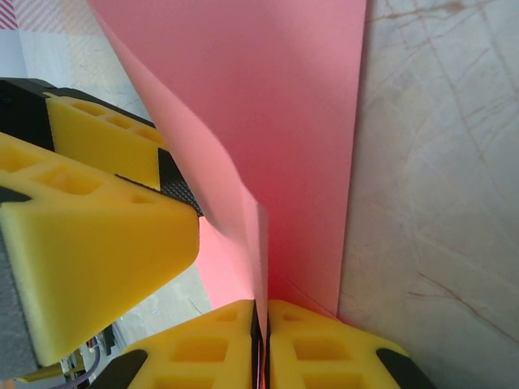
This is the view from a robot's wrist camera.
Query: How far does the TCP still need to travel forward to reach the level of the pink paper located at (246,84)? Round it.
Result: 2 centimeters
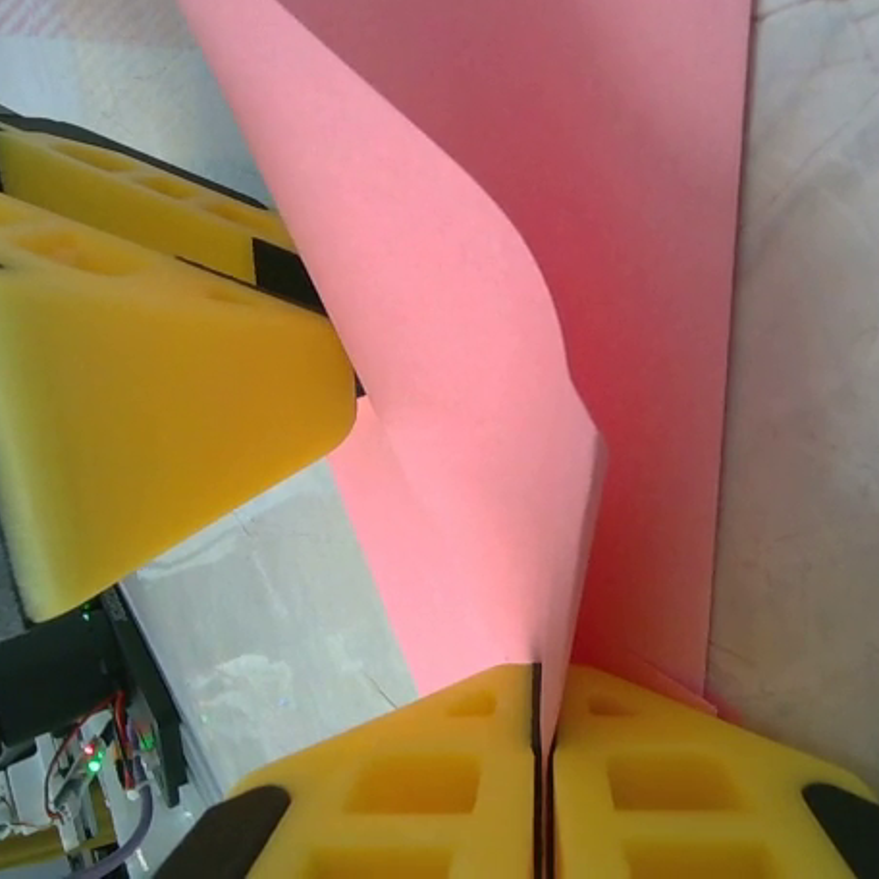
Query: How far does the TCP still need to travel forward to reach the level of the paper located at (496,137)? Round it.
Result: 2 centimeters
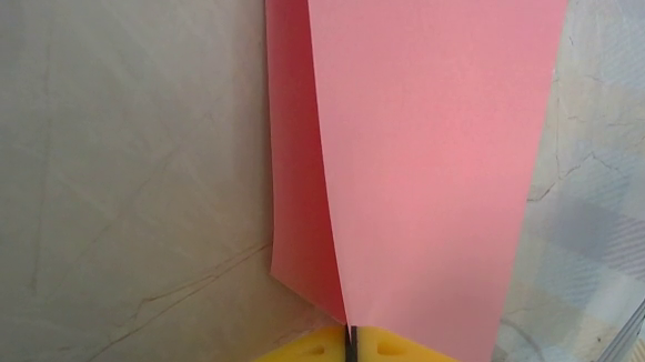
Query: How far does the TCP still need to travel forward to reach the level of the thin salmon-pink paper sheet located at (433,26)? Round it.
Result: 3 centimeters
